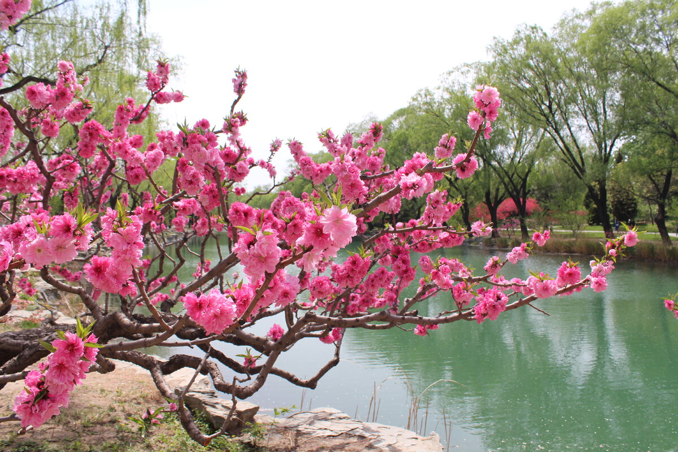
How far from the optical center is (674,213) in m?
15.6

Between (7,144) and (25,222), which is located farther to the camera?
(7,144)

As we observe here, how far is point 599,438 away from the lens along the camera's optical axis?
4.38m

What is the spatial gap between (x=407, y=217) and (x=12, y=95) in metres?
25.4

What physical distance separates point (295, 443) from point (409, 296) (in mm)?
7195

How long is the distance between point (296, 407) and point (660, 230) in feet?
55.9

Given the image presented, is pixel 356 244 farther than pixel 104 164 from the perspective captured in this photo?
Yes

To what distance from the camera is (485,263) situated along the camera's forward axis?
54.0ft

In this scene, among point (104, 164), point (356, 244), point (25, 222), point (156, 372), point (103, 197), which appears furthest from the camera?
point (356, 244)

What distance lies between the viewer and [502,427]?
4.61 metres

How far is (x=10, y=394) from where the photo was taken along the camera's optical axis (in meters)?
3.76

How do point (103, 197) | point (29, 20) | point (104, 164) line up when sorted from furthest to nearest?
point (29, 20) → point (103, 197) → point (104, 164)

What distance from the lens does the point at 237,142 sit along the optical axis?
3.55m

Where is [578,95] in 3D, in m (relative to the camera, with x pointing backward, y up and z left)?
(-18.05, 5.39, -9.91)

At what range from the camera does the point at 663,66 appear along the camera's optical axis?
47.4ft

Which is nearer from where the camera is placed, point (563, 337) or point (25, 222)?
point (25, 222)

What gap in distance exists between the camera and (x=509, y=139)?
2302 cm

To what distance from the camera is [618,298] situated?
10.4m

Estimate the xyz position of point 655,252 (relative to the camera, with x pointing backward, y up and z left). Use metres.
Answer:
(-14.82, -0.89, -10.77)

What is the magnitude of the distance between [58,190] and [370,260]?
3.64m

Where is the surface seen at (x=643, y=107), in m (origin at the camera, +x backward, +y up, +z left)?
(-14.82, 4.04, -10.34)

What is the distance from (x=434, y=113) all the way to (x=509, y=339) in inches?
696

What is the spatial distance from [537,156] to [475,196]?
198 inches
